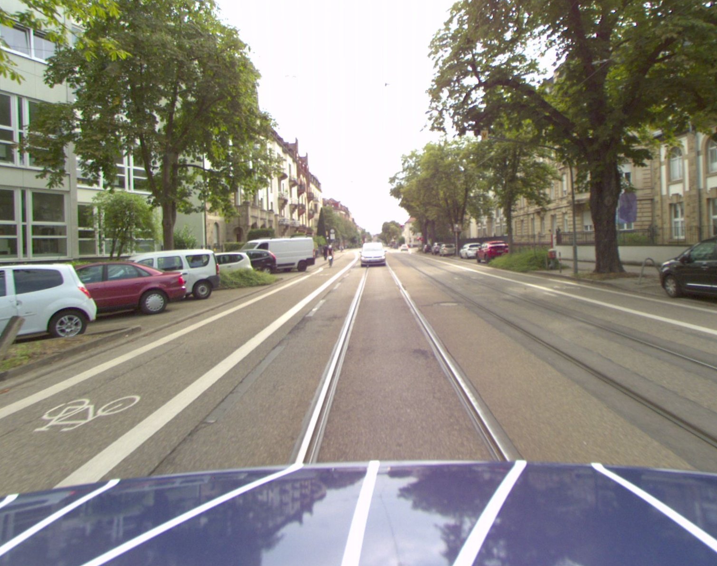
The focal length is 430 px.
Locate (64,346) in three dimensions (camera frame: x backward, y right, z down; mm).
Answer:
(-7923, -5110, 1082)

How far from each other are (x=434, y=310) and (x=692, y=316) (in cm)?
541

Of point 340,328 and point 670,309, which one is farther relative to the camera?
point 670,309

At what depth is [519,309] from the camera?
10219mm

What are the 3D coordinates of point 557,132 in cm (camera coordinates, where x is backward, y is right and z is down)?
(-1635, 792, -594)

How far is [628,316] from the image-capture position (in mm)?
8888

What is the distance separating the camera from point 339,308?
11.7 meters

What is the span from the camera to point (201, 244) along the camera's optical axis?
33777 mm

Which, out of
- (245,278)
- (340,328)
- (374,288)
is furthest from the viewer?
(245,278)

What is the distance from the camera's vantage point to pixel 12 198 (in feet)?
68.5

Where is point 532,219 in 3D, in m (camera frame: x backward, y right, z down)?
(-50.94, 21.20, -7.71)

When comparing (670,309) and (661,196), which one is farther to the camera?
(661,196)

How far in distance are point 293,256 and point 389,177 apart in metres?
38.3

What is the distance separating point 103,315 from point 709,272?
14.3 m

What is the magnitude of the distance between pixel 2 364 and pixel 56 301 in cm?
215

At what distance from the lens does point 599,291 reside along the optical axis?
1348 centimetres

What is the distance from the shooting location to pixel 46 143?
12419 mm

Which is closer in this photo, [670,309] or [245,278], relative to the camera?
[670,309]

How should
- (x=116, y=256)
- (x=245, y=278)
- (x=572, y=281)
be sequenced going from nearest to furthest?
(x=572, y=281) < (x=245, y=278) < (x=116, y=256)

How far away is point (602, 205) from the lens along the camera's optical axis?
1569 cm

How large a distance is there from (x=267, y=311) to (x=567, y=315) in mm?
7473

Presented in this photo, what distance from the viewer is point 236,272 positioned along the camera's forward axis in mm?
18896

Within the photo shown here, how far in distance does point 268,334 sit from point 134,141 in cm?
818
